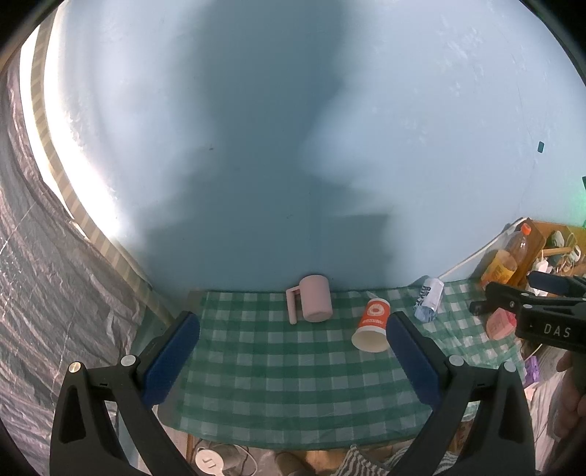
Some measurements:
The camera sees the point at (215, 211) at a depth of 16.8 in.
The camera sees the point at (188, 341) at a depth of 3.7 in.
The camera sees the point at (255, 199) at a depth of 16.0 in.
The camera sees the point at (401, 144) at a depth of 12.6 in.
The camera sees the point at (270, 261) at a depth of 20.4 in.
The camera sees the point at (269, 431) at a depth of 13.2 in.
